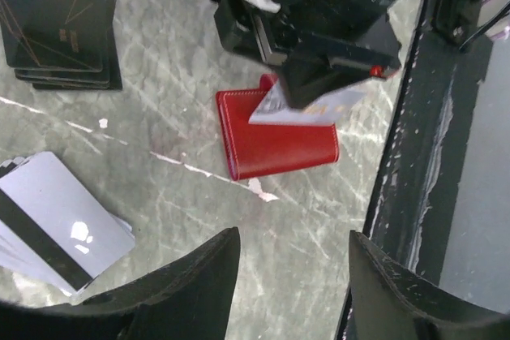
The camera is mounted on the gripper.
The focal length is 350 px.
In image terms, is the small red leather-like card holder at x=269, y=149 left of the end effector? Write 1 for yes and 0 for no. 1
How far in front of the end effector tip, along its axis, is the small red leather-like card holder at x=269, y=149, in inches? About 5.6 inches, forward only.
